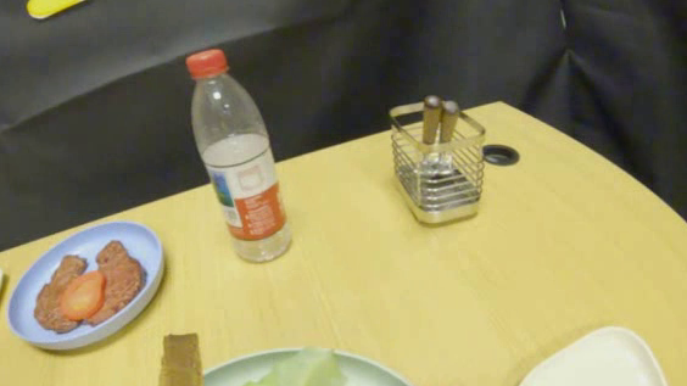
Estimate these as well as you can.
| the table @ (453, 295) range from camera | 33.8 centimeters. |
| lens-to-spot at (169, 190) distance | 66.3 centimeters. |
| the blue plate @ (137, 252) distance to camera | 40.7 centimeters. |
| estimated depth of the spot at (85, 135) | 54.7 centimeters. |
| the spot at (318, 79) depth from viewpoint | 68.6 centimeters. |
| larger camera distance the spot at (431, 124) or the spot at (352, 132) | The spot at (352, 132). |
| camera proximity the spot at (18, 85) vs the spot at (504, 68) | The spot at (18, 85). |
